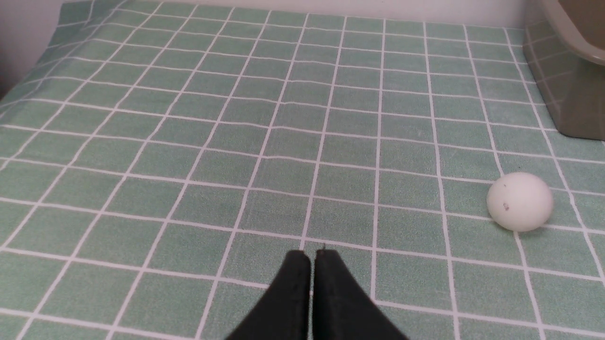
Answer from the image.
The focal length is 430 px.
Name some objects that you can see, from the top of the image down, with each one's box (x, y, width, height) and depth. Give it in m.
1. brown plastic container: [523, 0, 82, 140], 0.312 m
2. white ball: [487, 172, 66, 60], 0.280 m

